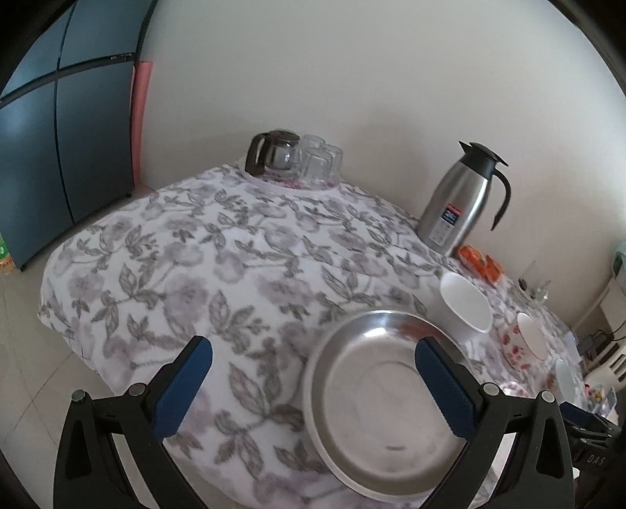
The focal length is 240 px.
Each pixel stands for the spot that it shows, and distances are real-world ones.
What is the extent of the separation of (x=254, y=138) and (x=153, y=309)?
0.413m

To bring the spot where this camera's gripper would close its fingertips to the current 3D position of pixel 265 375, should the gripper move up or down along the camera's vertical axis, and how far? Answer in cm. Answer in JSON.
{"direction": "down", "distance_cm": 7.2}

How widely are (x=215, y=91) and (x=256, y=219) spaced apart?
2.286ft

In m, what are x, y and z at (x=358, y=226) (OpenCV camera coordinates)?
(0.097, -0.089, 0.486)

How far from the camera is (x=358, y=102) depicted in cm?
54.4

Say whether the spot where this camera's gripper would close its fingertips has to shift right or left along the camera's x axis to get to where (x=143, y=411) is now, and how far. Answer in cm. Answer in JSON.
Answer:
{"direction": "left", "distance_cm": 5.2}

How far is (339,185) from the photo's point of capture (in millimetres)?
630

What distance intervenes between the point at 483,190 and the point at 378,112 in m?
0.346

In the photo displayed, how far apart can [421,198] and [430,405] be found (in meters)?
0.557

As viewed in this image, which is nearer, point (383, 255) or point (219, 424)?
point (219, 424)

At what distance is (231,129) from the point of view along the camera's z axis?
742 mm

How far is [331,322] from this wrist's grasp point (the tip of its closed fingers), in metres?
0.168

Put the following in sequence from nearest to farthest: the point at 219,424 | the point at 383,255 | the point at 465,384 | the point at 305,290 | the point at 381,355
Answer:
the point at 465,384 → the point at 219,424 → the point at 381,355 → the point at 305,290 → the point at 383,255

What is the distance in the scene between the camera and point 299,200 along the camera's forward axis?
50.4 centimetres

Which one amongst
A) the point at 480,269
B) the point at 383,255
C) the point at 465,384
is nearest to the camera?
the point at 465,384

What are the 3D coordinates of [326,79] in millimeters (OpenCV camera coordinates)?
(43, -551, 536)

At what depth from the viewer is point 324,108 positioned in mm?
589

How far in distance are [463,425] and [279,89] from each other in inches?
33.10

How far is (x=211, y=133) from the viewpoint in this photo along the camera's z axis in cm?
78.4

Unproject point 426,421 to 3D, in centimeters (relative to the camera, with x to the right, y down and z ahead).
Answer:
(13.4, 17.8, 21.7)

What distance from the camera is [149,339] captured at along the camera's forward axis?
0.208 m

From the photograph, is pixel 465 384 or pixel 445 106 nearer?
pixel 465 384

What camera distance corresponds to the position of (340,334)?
25.5cm

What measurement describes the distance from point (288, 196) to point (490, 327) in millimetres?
456

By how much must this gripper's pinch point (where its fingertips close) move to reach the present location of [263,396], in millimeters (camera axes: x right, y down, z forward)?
(-47, 88, 76)

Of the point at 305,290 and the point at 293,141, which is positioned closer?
the point at 305,290

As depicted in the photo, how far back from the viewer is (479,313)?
0.317 m
